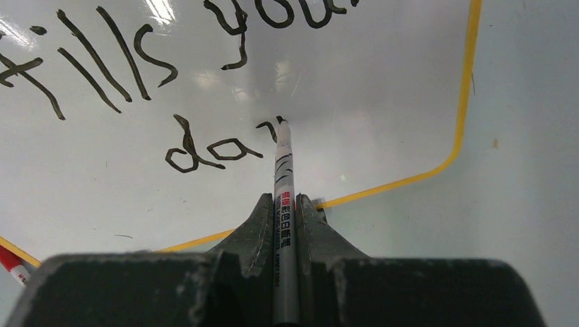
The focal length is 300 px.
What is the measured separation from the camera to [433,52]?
175mm

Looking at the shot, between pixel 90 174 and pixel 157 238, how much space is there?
0.074m

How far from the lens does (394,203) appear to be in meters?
0.261

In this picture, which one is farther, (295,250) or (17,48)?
(17,48)

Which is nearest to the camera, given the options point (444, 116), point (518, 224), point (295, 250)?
point (295, 250)

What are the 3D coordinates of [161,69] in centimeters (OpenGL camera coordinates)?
(-6.8, 5.0, -16.0)

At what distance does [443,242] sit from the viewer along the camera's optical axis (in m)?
0.254

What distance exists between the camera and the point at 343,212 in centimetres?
26.4

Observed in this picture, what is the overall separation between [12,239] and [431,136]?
1.028ft

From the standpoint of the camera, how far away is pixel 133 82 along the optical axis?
0.533 feet

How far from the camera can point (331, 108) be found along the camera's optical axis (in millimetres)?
190

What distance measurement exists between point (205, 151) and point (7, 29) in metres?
0.109

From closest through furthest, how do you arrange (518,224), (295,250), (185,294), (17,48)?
1. (185,294)
2. (295,250)
3. (17,48)
4. (518,224)

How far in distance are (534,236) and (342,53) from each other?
0.225 m

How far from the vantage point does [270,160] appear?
0.210 metres

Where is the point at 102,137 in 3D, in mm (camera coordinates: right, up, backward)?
(-111, 16, -180)

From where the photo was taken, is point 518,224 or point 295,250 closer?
point 295,250

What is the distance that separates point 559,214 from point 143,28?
0.328 meters

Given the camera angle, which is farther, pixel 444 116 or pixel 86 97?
pixel 444 116

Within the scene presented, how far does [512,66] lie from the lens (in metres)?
0.264

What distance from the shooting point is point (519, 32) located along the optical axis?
0.266 metres

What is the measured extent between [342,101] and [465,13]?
7.9 cm

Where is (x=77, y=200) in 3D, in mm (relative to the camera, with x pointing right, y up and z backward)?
(-146, -25, -207)
